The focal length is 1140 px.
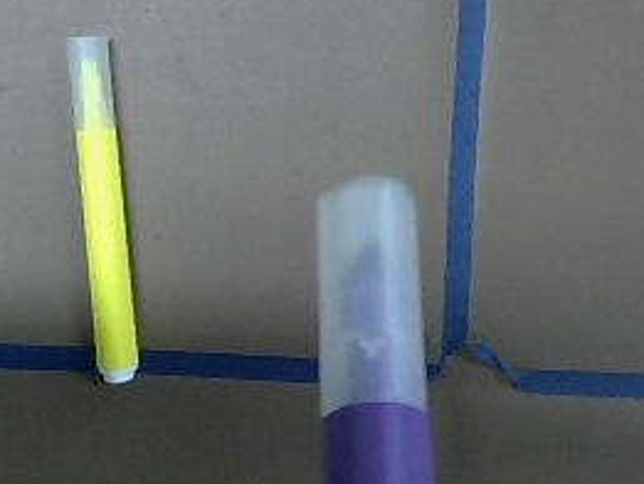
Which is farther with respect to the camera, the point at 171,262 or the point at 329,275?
the point at 171,262

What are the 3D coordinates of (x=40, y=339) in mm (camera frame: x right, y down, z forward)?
(-111, 39, 451)

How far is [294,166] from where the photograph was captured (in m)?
0.441

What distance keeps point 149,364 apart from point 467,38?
17.7cm

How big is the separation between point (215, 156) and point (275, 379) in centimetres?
9.0

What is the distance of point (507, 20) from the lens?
0.433m

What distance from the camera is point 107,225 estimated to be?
1.427ft

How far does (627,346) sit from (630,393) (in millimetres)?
19

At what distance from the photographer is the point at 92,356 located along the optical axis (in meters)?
0.451

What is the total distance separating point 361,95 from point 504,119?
0.182 ft

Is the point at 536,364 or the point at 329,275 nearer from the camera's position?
the point at 329,275

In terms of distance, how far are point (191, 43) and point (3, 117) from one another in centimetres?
7.8

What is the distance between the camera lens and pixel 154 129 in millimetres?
440

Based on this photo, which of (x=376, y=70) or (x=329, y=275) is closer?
(x=329, y=275)

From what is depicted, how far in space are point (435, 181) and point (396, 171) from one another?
0.62 inches

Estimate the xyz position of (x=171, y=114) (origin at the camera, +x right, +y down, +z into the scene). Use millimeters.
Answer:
(-58, -49, 440)

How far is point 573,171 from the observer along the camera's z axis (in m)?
0.439

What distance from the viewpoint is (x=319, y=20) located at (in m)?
0.434

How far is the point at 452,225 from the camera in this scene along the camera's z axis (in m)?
0.442

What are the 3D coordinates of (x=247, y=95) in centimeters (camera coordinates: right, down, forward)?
(-2.8, -5.6, 43.8)

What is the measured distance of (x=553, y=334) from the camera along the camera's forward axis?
44.6cm
